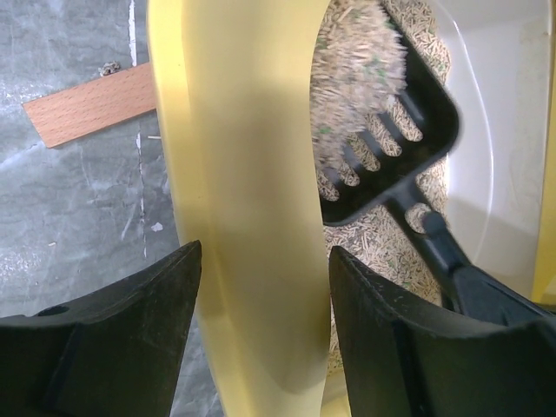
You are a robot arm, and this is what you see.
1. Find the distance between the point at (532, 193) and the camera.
263 mm.
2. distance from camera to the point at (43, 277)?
I'd estimate 204 mm.
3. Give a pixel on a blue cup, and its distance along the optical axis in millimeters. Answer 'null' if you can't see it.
null
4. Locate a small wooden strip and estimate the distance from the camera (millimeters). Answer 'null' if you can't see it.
(87, 113), 192 mm
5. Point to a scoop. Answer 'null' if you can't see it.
(391, 130)
